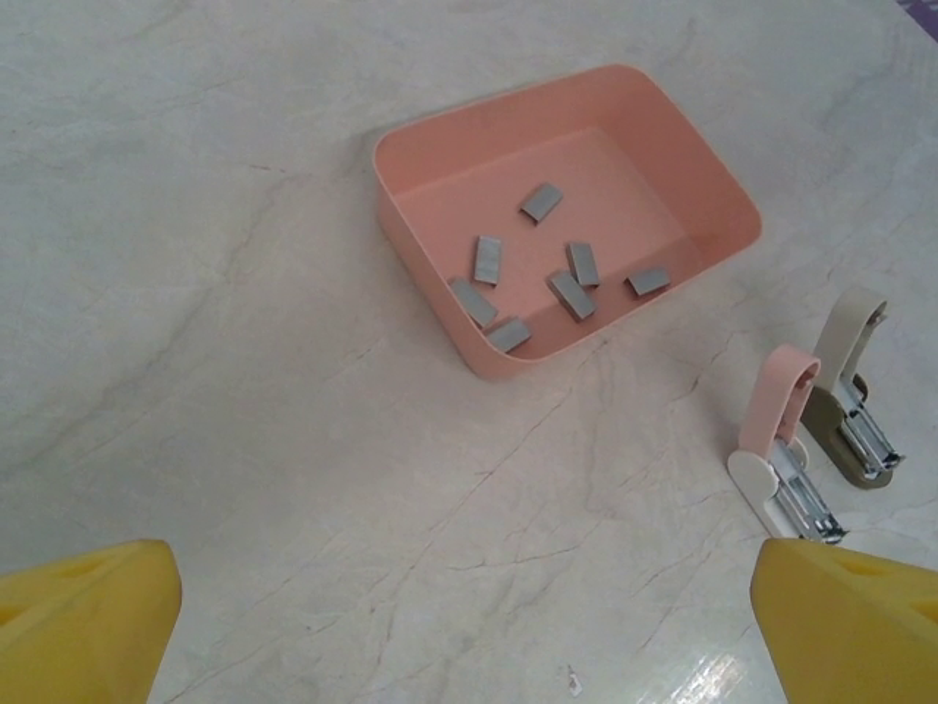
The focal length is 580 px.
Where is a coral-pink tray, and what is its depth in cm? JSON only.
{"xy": [440, 294], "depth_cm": 25.7}
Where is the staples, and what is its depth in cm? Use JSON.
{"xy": [572, 294], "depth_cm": 30.1}
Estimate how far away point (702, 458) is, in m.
0.29
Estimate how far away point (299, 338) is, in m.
0.27
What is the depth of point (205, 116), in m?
0.30
